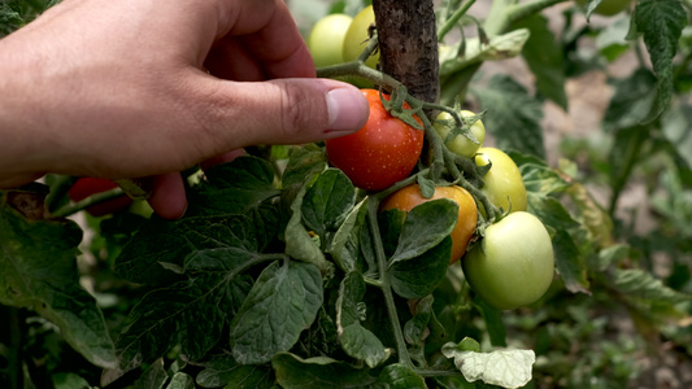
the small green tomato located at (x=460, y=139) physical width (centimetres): 1.9
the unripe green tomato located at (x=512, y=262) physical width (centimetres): 3.9
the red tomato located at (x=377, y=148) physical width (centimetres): 3.9
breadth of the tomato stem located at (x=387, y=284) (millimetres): 4
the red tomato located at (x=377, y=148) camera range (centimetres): 39.4
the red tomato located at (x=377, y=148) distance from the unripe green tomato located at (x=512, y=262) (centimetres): 7.1
